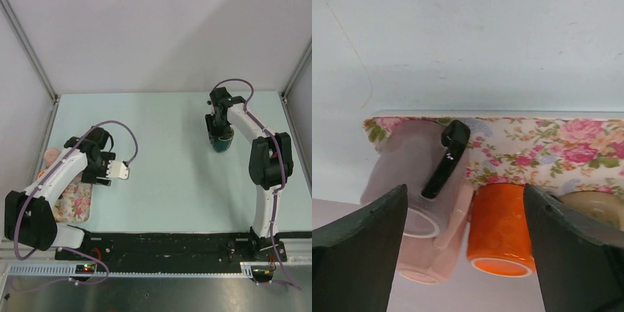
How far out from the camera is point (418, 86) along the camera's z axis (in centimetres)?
21.8

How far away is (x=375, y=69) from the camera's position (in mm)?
212

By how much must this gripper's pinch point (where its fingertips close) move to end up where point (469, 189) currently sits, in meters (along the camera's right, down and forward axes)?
(0.003, 0.020, 0.149)

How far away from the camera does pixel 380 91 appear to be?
231 millimetres

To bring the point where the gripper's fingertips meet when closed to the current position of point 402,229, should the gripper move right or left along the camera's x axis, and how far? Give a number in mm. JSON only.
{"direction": "left", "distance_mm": 34}

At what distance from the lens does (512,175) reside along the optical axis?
0.287 m

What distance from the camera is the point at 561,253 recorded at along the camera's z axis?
0.089 metres

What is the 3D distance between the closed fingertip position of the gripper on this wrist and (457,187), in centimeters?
9.0

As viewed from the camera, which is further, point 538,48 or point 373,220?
point 538,48

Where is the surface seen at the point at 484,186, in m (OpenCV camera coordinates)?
(0.020, 0.037, 0.313)

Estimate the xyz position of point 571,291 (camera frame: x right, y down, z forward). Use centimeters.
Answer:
(3.3, 4.4, 8.0)

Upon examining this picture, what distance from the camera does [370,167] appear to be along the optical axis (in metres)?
0.342

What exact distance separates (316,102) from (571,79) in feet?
0.796

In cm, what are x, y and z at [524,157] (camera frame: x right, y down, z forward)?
(5.8, 0.2, 26.1)

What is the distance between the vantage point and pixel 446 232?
0.893 ft

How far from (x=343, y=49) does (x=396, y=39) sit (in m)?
0.050

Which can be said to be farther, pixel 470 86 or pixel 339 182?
pixel 339 182

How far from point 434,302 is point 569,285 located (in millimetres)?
381

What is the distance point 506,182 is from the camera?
30.1 centimetres

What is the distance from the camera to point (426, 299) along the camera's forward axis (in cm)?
40.3

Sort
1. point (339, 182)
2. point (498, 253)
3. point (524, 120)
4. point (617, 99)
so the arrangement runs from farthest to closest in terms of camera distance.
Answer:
point (339, 182) > point (498, 253) > point (524, 120) > point (617, 99)

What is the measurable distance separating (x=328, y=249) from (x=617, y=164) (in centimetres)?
25.4

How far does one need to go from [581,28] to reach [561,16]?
0.015 metres

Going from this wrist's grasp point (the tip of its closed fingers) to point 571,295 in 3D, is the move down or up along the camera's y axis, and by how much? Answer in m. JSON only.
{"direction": "down", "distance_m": 0.026}

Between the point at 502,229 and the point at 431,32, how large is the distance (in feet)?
0.659

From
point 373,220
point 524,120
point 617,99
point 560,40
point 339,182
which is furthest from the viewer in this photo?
point 339,182

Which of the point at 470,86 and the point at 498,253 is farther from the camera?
the point at 498,253
